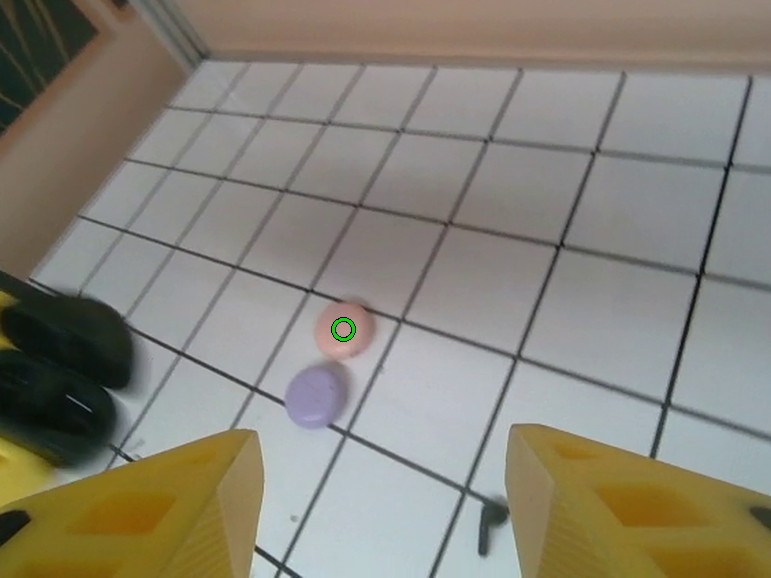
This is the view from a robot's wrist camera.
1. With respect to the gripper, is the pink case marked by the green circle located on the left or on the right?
left
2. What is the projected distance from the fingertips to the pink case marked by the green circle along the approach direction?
30.1 cm
